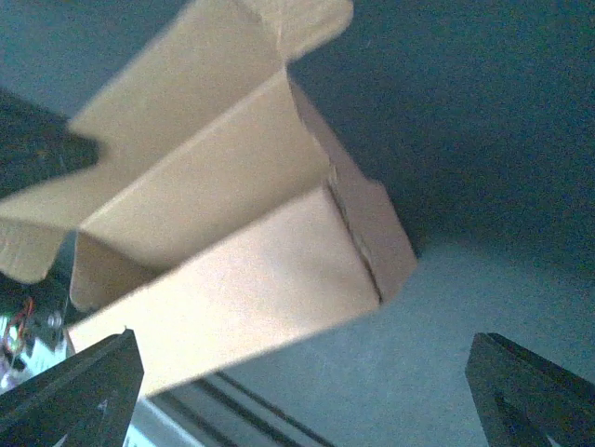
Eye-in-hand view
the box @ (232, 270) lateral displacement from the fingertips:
Left: 2.9 centimetres.
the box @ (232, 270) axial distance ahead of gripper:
5.5 centimetres.
